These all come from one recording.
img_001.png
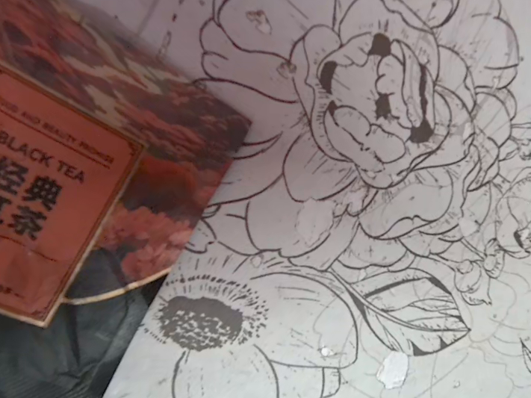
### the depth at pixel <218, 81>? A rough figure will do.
0.14 metres

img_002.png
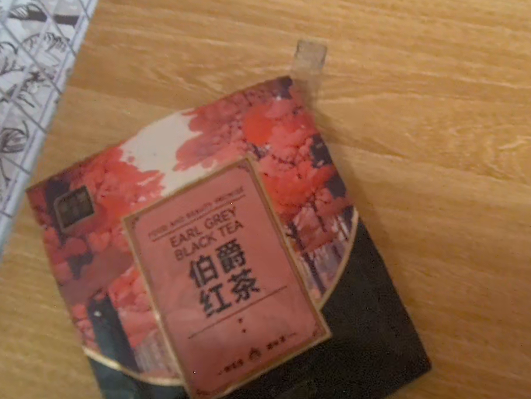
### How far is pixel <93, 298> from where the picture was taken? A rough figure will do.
0.11 metres

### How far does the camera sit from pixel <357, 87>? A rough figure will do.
0.13 metres

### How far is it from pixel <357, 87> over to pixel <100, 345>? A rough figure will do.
0.10 metres

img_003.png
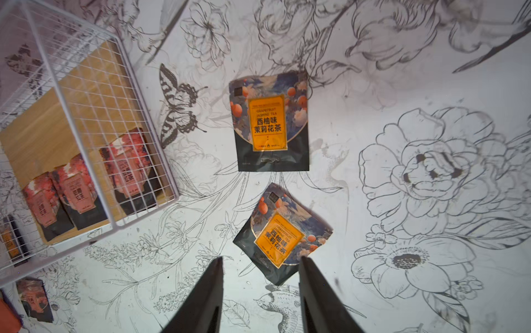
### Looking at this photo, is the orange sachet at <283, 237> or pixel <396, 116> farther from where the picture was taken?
the orange sachet at <283, 237>

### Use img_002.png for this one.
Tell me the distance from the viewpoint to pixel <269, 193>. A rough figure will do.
0.11 metres

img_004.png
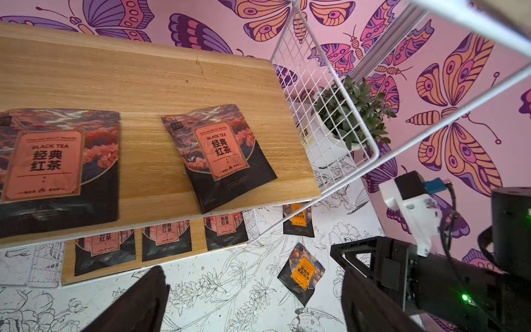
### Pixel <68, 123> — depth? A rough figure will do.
0.14 metres

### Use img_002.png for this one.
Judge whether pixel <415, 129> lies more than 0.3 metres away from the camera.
no

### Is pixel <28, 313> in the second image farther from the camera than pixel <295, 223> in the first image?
no

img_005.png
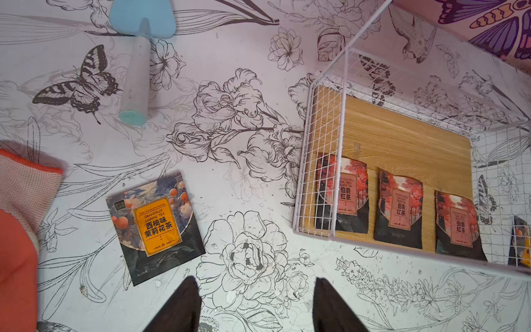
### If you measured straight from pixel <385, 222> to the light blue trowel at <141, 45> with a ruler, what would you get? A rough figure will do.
0.37 metres

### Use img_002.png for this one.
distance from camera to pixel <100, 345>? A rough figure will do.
0.10 metres

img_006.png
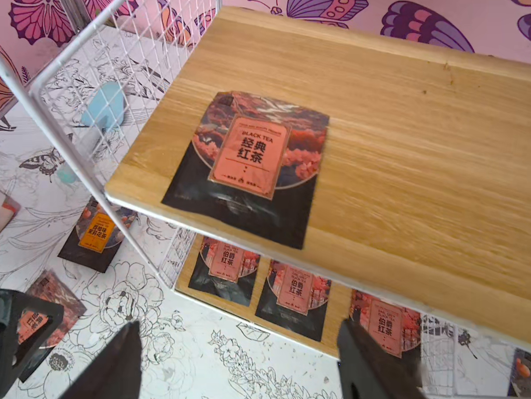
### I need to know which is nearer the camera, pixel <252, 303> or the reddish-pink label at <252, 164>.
the reddish-pink label at <252, 164>

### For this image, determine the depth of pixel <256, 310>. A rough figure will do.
0.37 metres

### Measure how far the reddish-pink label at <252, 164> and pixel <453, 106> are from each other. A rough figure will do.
0.14 metres

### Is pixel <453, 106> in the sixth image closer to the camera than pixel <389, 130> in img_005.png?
yes

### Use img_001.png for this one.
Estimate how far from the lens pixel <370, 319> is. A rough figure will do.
0.16 metres

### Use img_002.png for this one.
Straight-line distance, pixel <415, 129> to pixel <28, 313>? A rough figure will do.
0.12 metres

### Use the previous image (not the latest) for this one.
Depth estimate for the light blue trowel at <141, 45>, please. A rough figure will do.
0.24 metres

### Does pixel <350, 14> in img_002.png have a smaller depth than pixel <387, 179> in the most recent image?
yes

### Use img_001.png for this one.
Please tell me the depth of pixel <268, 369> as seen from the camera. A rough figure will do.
0.16 metres

